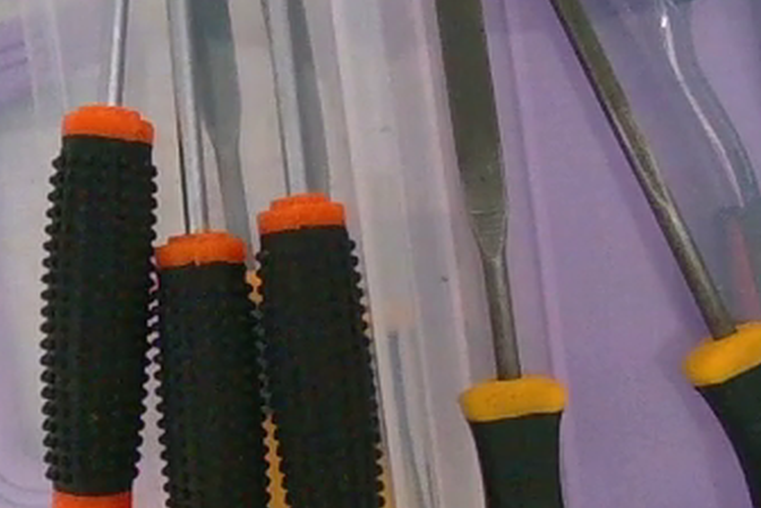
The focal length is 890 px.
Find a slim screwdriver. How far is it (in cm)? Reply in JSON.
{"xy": [211, 400], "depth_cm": 10.6}
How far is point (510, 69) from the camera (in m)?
0.222
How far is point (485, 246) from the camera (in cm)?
14.7
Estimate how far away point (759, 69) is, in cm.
21.8
